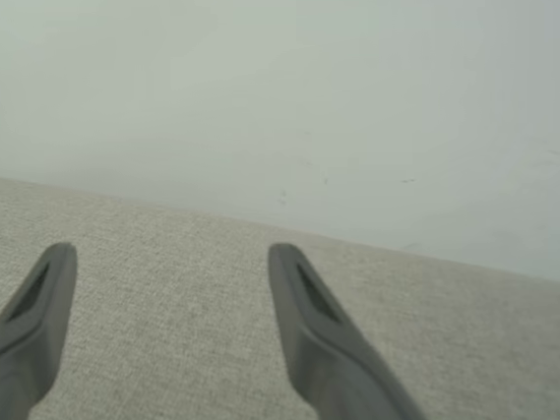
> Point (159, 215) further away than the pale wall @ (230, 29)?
No.
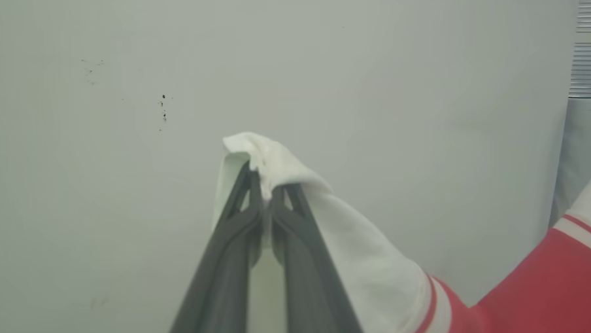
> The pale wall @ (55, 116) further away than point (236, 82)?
No.
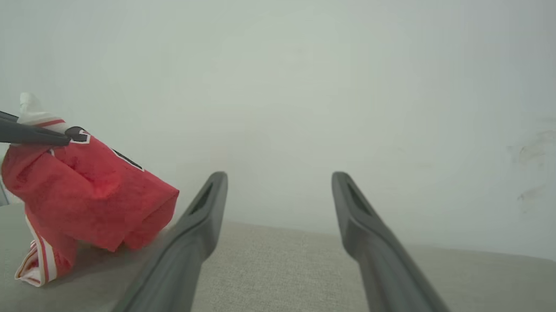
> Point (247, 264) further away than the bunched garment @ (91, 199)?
Yes.
